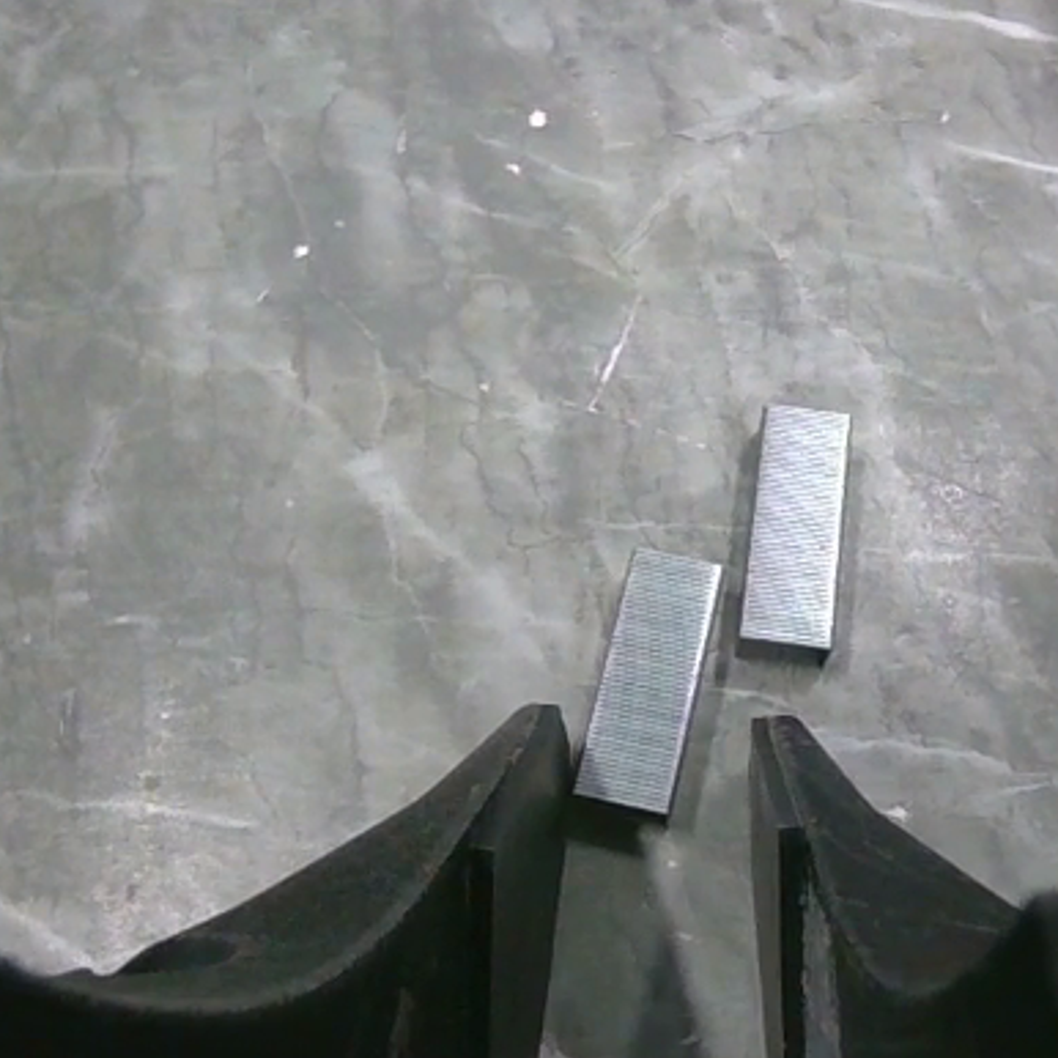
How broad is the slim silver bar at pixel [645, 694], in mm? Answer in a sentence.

The width of the slim silver bar at pixel [645, 694] is 12 millimetres.

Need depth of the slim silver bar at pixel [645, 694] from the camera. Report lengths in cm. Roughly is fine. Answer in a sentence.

From the lens, the slim silver bar at pixel [645, 694] is about 16 centimetres away.

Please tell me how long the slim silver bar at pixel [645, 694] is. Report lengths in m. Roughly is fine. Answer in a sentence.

The longest measurement of the slim silver bar at pixel [645, 694] is around 0.03 metres.

